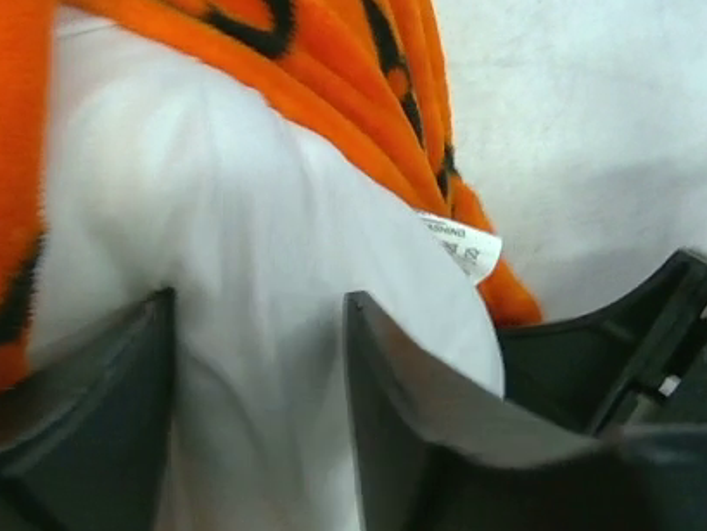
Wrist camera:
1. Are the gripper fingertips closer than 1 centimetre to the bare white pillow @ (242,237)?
No
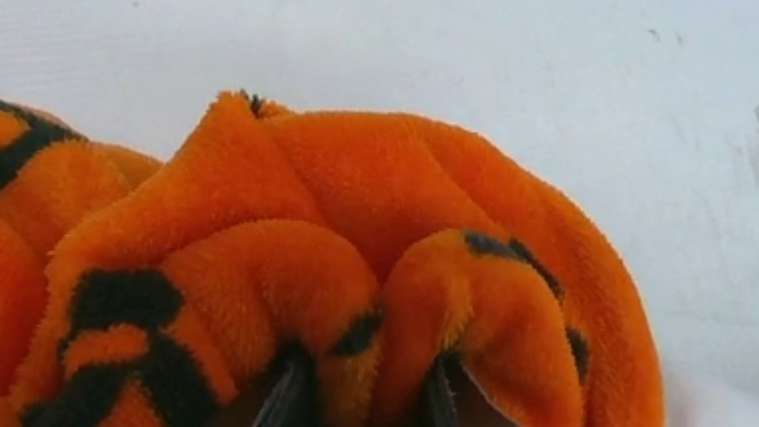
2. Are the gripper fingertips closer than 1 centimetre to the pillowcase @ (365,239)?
No
